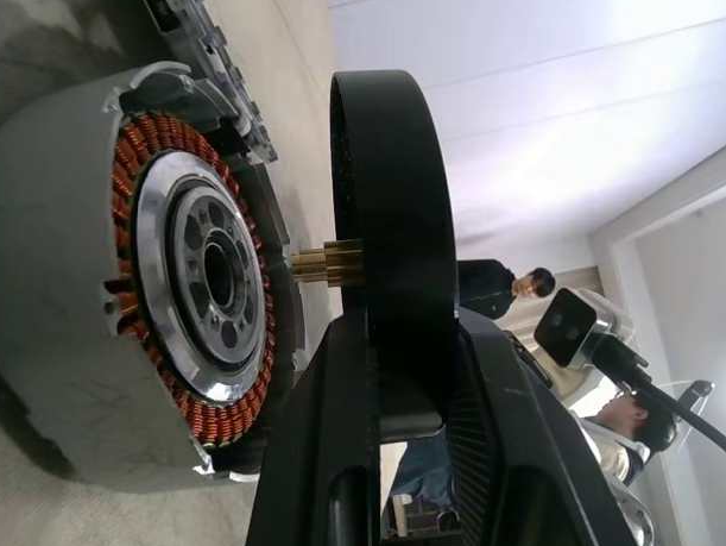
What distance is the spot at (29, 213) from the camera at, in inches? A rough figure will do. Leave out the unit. 3
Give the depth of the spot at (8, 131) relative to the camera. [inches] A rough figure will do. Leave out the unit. 3
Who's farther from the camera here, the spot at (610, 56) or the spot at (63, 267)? spot at (610, 56)
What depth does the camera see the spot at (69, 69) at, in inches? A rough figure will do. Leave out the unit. 4
